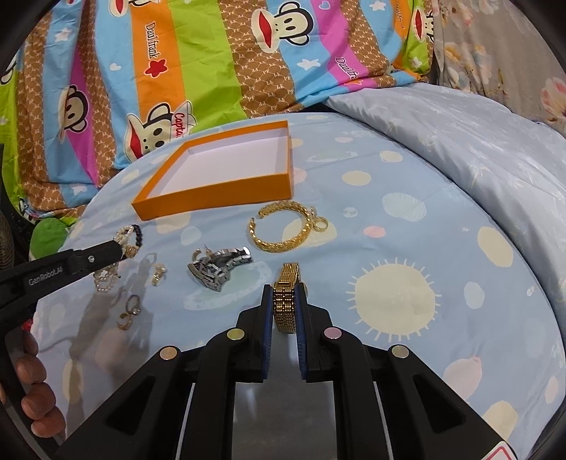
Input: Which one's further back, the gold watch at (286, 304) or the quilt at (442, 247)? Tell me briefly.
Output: The quilt is the farther one.
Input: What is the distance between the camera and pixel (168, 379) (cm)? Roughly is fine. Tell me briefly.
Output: Somewhere near 5 centimeters.
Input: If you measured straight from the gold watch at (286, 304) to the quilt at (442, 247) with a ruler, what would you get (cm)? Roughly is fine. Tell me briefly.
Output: roughly 15 centimeters
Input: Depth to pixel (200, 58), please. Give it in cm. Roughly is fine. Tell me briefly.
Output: Maybe 43 centimeters.
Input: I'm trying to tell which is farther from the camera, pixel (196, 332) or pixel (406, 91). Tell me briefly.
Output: pixel (406, 91)
